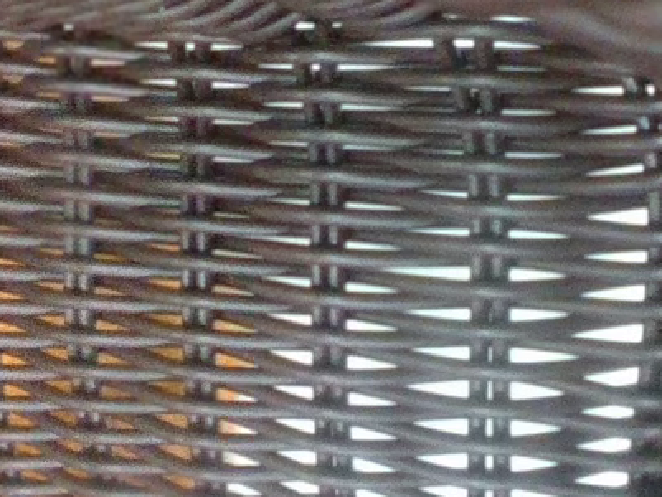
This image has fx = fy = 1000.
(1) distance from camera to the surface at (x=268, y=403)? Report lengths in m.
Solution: Approx. 0.177 m
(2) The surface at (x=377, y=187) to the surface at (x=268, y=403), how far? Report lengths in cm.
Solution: Approx. 4.4 cm
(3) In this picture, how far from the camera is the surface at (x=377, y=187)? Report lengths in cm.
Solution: Approx. 16.6 cm
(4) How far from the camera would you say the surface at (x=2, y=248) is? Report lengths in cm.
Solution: Approx. 19.0 cm
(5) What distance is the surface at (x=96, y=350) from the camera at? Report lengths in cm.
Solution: Approx. 18.7 cm
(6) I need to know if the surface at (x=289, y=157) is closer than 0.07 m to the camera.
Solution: No
